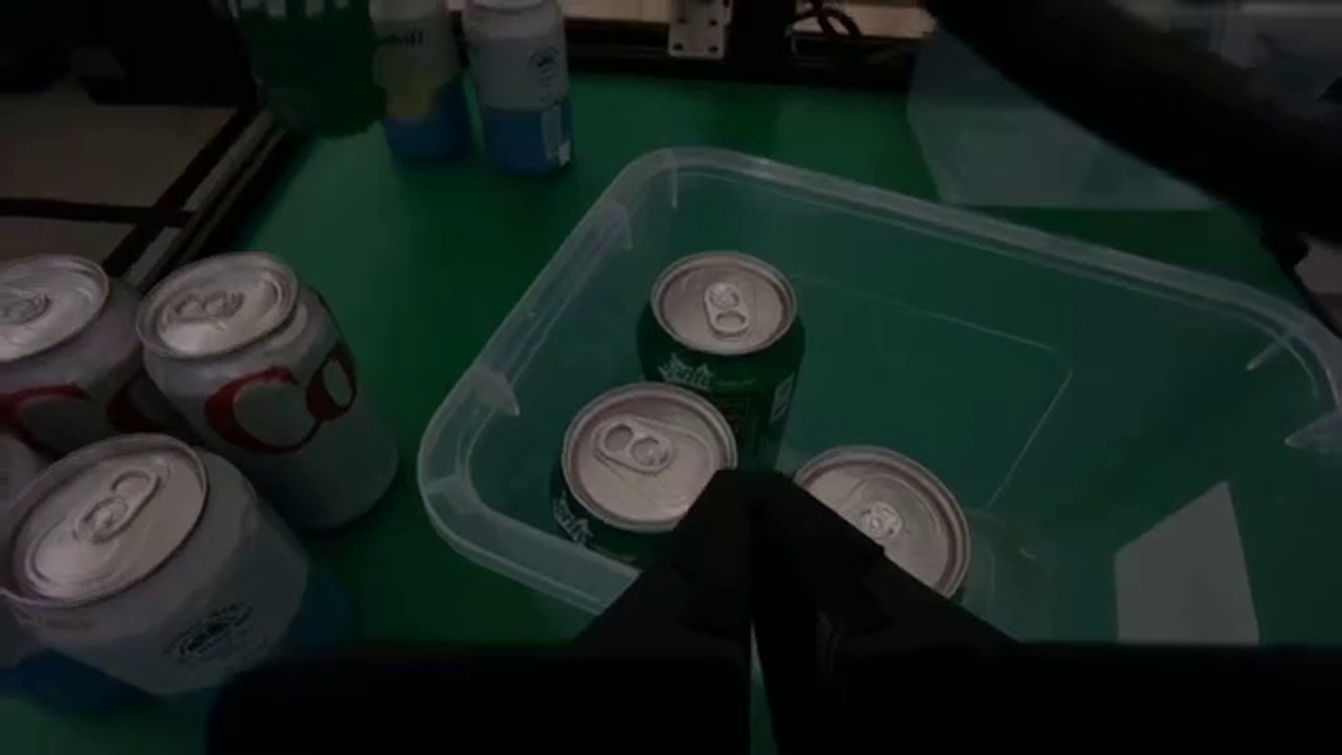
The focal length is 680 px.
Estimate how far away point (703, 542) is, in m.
0.08
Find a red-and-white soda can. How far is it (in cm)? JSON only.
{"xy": [248, 359], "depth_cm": 24.3}
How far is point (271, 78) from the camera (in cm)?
35.2
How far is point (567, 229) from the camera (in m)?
0.48
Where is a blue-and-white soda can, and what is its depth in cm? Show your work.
Position in the image: (525, 70)
Edges: (477, 89), (567, 80)
Apparent size = √((567 − 477)² + (89 − 80)²) = 90 px
True size ≈ 6.1 cm
Distance = focal length × true size ÷ apparent size = 680 × 6.1 ÷ 90 = 46.1 cm
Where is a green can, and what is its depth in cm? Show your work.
Position in the image: (720, 324)
Edges: (638, 334), (797, 373)
Apparent size = √((797 − 638)² + (373 − 334)²) = 164 px
True size ≈ 6.0 cm
Distance = focal length × true size ÷ apparent size = 680 × 6.0 ÷ 164 = 24.9 cm
